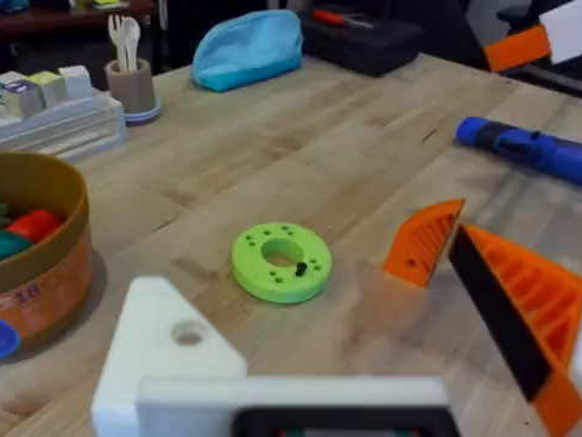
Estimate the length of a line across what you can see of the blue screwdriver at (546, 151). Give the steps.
Physical size ≈ 4.5 cm
Opposite edges: (541, 171), (551, 135)
Size in the image = sqrt((551 - 541)^2 + (171 - 135)^2) = 37 px
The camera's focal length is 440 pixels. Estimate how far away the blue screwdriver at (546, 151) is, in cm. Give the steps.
Depth = focal length * physical size / size in the image = 440 * 4.5 / 37 = 53.5 cm
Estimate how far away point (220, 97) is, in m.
0.69
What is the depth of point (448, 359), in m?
0.34
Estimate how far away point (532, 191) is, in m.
0.53
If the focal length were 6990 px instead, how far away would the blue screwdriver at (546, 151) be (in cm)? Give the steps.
Depth = focal length * physical size / size in the image = 6990 * 4.5 / 37 = 850.1 cm
